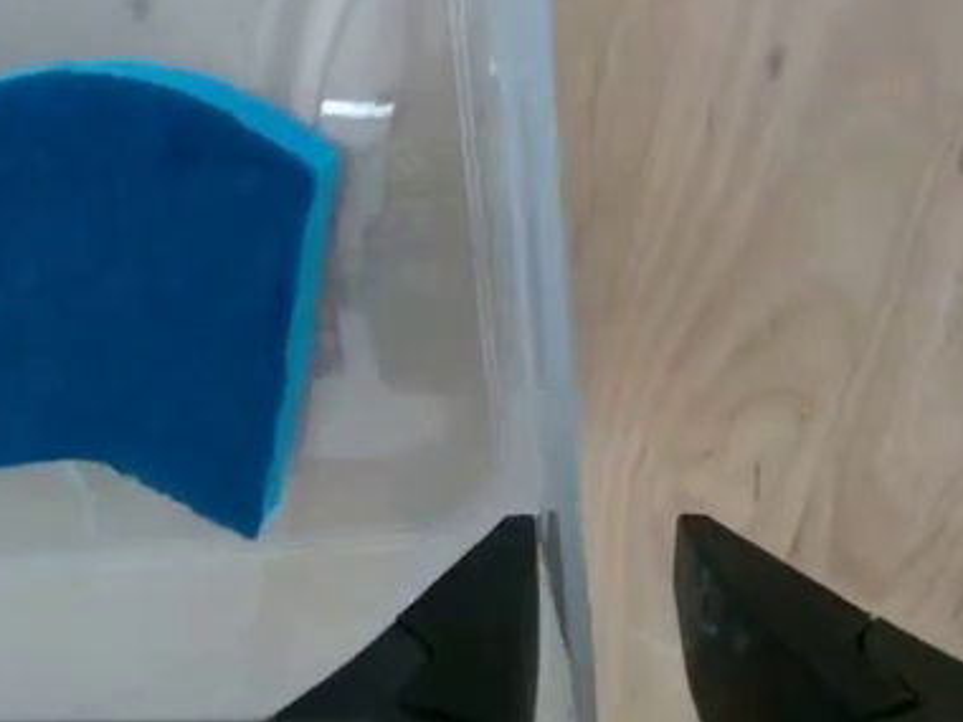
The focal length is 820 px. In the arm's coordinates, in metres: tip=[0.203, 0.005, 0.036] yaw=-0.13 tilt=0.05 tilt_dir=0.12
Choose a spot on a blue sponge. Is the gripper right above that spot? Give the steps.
Blue sponge: at (8, 290)
Where the gripper would land: (564, 407)
Gap right in the image ≈ -0.093 m
Gap up in the image ≈ 0.027 m
Image right, in the arm's axes = (cos(yaw), sin(yaw)) = (cos(-0.13), sin(-0.13)) = (0.992, -0.130)
Image up, in the arm's axes = (-sin(yaw), cos(yaw)) = (0.130, 0.992)
Move = gap right · image right + gap up · image up = -0.093 · (0.992, -0.130) + 0.027 · (0.130, 0.992) = (-0.089, 0.039) m
Target = tip + move = (0.203, 0.005) + (-0.089, 0.039) = (0.114, 0.044) m
Distance to move = √((-0.089)² + 0.039²) = 0.097 m
Lined up (within 0.02 m)? 0.097 ≥ 0.02, so no
